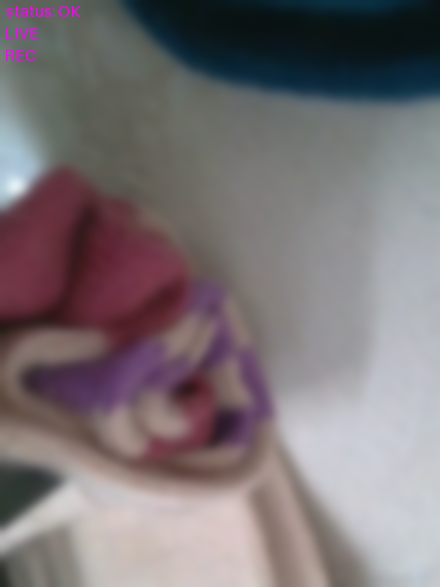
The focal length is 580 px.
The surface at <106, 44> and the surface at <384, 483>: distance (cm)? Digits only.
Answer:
9
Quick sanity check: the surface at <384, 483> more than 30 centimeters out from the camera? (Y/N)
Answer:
N.
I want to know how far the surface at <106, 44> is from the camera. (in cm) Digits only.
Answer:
9
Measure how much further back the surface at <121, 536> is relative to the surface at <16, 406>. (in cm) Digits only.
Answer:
5
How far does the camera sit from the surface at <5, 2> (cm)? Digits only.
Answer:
9
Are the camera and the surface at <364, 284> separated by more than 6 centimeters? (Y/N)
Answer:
Y.
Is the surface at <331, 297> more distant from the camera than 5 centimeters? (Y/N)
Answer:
Y.
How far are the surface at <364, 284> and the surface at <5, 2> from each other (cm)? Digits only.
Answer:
7
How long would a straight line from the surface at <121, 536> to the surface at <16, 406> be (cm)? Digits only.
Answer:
6
